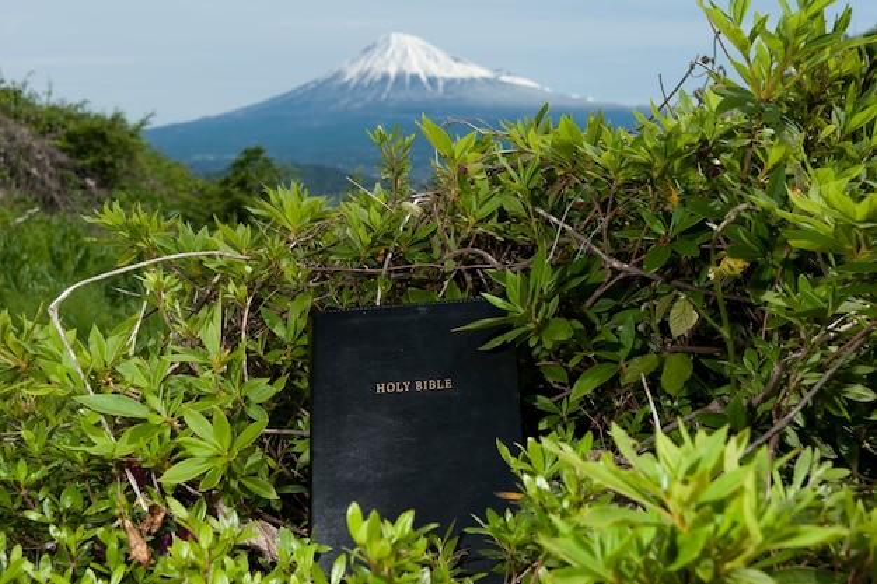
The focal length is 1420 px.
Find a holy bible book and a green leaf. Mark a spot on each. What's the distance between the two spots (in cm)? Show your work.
Holy bible book: at (409, 420), depth ≈ 116.1 cm
Green leaf: at (807, 535), depth ≈ 77.6 cm
Gap in the image plane ≈ 22.7 cm
Depth gap = 116.1 − 77.6 = 38.5 cm
Distance = √(gap in the image plane² + depth gap²) = √(22.7² + 38.5²) = 44.7 cm
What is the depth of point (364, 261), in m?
1.264
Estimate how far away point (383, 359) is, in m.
1.172
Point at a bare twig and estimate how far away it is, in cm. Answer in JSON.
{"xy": [70, 349], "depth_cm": 113.9}
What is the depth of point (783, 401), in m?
1.079
